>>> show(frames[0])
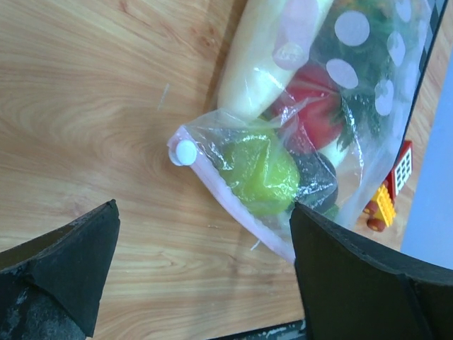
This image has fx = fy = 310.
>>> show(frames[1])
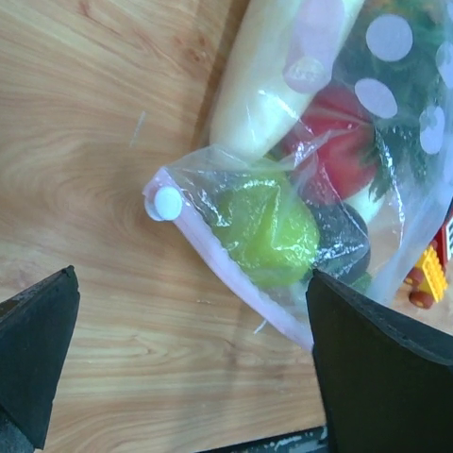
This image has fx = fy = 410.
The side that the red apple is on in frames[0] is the right.
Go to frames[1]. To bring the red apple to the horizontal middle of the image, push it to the left.
